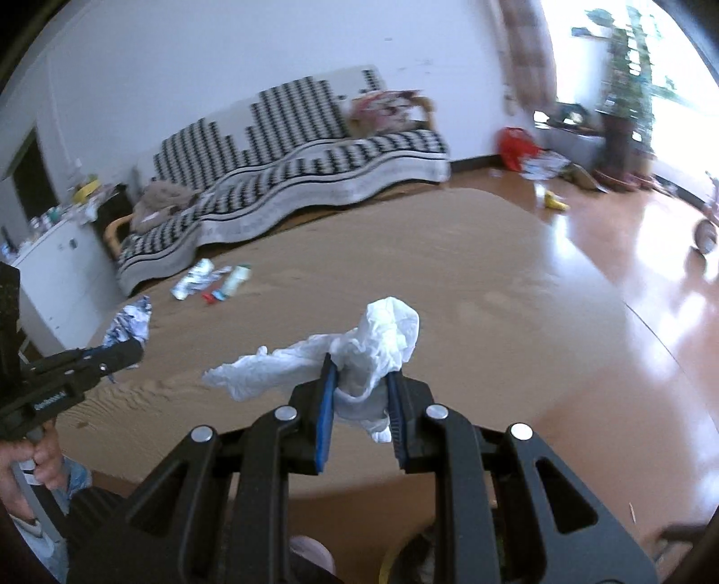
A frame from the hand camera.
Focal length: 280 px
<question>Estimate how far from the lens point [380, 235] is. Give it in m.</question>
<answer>0.498 m.</answer>
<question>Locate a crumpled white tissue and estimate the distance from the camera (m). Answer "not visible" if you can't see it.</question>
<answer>[359, 354], 0.111 m</answer>
